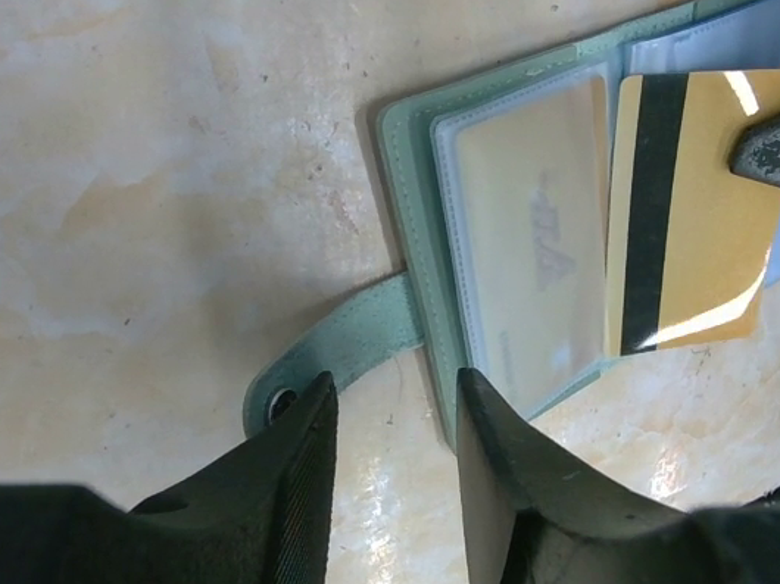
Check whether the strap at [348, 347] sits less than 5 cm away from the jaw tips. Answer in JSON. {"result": true}
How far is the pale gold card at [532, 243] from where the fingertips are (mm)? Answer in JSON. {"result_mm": 55}
